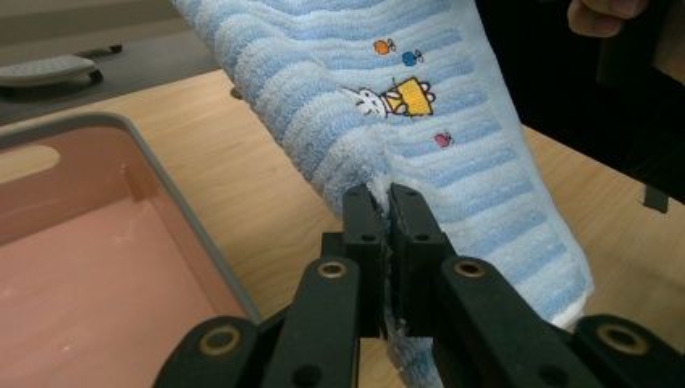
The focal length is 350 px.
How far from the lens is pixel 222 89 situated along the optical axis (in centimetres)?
48.8

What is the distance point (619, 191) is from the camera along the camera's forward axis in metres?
0.372

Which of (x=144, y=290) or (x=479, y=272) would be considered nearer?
(x=479, y=272)

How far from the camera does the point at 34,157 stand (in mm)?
365

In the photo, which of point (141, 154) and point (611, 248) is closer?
point (141, 154)

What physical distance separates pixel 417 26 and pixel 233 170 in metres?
0.244

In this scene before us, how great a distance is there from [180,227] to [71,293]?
0.105 m

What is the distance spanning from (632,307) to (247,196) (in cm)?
33.8

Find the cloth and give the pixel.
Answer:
(420, 138)

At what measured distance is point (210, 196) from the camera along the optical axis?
339 millimetres

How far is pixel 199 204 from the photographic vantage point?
331 millimetres

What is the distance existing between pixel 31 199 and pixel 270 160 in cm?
20.3

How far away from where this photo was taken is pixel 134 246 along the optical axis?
28.7 cm

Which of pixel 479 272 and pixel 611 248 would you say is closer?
pixel 479 272

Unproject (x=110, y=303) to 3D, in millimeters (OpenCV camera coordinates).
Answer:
(-168, 79, 252)

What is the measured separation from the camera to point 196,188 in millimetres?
346

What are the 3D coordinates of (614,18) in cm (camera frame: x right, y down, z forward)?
(14.0, -9.1, 17.9)

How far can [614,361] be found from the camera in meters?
0.051
